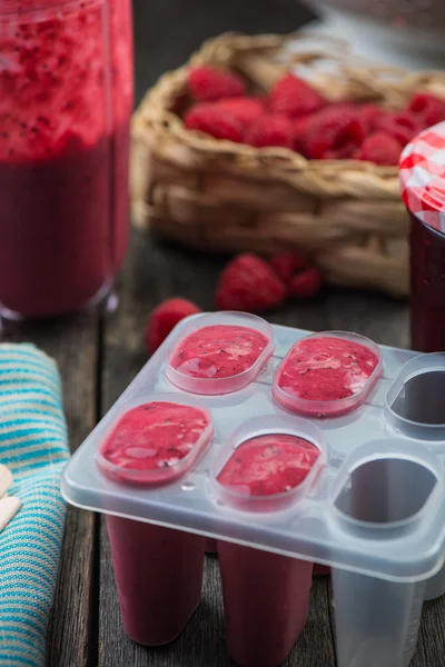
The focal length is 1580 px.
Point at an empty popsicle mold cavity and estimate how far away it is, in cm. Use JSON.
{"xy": [386, 486], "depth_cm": 58.4}
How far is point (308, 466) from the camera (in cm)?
56.7
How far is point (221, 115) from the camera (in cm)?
84.9
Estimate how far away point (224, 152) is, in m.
0.823
